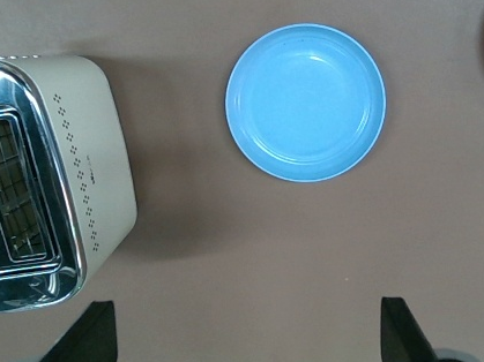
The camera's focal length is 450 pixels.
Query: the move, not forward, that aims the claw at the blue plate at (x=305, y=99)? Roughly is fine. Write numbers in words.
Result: right two inches and up three inches
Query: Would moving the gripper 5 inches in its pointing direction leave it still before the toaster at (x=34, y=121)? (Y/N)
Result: Y
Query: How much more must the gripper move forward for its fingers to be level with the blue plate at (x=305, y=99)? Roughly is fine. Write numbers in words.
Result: sixteen inches
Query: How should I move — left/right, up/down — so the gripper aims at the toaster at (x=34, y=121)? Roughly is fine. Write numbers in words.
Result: left eight inches and up two inches
